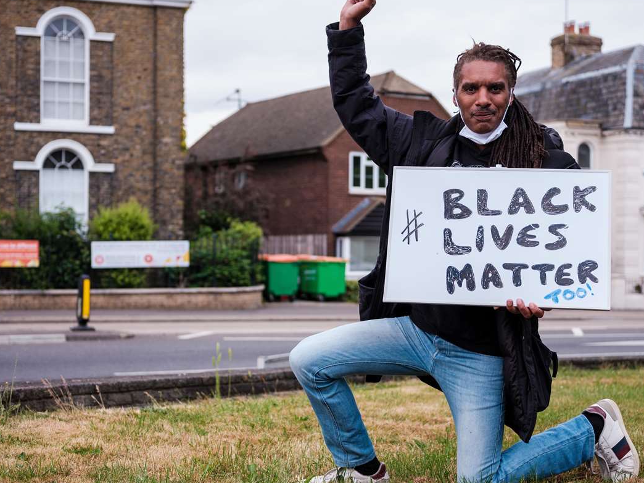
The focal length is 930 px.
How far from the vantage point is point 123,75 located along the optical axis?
25882 mm

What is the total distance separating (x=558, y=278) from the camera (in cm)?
406

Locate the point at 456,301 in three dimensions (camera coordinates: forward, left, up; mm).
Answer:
(4060, -590, -262)

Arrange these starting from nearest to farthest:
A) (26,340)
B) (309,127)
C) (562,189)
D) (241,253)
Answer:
(562,189) → (26,340) → (241,253) → (309,127)

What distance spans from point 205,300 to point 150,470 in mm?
18934

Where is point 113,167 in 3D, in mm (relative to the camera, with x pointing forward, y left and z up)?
(25824, 5704, 2028)

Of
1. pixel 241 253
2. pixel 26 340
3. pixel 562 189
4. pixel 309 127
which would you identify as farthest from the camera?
pixel 309 127

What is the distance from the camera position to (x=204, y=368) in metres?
11.5

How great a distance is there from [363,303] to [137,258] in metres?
19.2

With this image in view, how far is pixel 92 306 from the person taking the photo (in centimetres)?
2221

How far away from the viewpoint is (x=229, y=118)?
4519cm

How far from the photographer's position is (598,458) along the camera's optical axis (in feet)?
14.3

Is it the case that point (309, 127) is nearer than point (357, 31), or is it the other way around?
point (357, 31)

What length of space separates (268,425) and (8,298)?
16.7 m

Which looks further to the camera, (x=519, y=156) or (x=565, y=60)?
(x=565, y=60)

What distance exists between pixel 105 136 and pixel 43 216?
10.8ft

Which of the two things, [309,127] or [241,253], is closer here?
[241,253]

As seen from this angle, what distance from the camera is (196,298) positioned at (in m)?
23.3

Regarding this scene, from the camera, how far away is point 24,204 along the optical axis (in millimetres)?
25171

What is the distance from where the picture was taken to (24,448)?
5.32 meters

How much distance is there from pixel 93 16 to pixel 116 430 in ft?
71.2

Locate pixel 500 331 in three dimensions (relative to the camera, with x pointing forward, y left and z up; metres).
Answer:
(4.04, -0.78, -0.39)

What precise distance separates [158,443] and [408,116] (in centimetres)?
248
